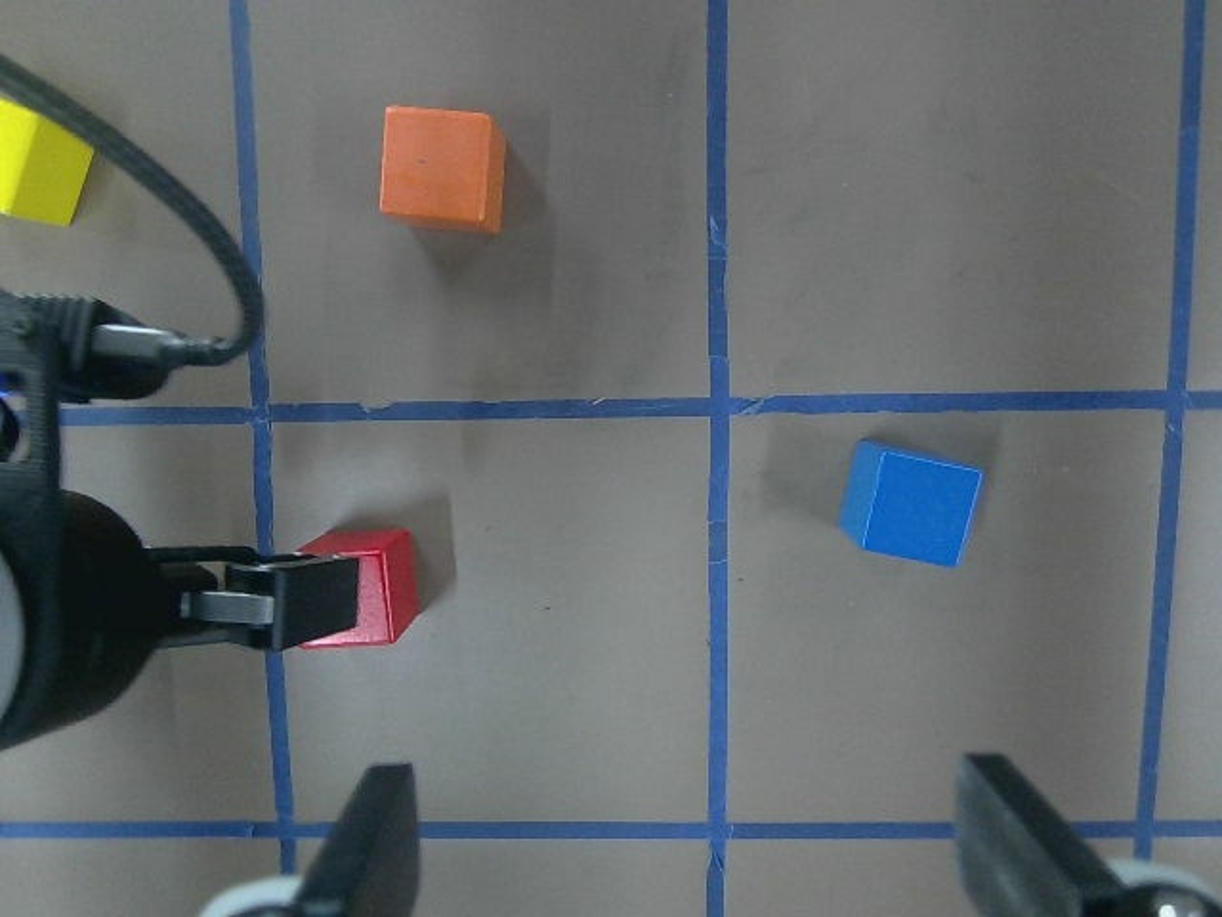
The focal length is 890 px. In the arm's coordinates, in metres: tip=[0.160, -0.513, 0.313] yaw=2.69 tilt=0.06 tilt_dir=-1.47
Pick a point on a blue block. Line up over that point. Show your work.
Blue block: at (909, 501)
Going straight down, the gripper lands at: (656, 527)
Gap right in the picture: about 0.120 m
Gap up in the picture: about 0.018 m
Picture right, in the arm's axes = (cos(yaw), sin(yaw)) = (cos(2.69), sin(2.69)) = (-0.900, 0.436)
Picture up, in the arm's axes = (-sin(yaw), cos(yaw)) = (-0.436, -0.900)
Move = gap right * picture right + gap up * picture up = 0.120 * (-0.900, 0.436) + 0.018 * (-0.436, -0.900) = (-0.116, 0.036) m
Target = tip + move = (0.160, -0.513) + (-0.116, 0.036) = (0.044, -0.477) m
Length of the move = sqrt((-0.116)^2 + 0.036^2) = 0.121 m
Lined up already (within 0.02 m)? 0.121 >= 0.02, so no
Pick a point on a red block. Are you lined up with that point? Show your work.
Red block: at (388, 610)
Going straight down, the gripper lands at: (656, 527)
Gap right in the picture: about -0.134 m
Gap up in the picture: about -0.031 m
Picture right, in the arm's axes = (cos(yaw), sin(yaw)) = (cos(2.69), sin(2.69)) = (-0.900, 0.436)
Picture up, in the arm's axes = (-sin(yaw), cos(yaw)) = (-0.436, -0.900)
Move = gap right * picture right + gap up * picture up = -0.134 * (-0.900, 0.436) + (-0.031) * (-0.436, -0.900) = (0.134, -0.031) m
Target = tip + move = (0.160, -0.513) + (0.134, -0.031) = (0.294, -0.544) m
Length of the move = sqrt(0.134^2 + (-0.031)^2) = 0.138 m
Lined up (within 0.02 m)? 0.138 >= 0.02, so no
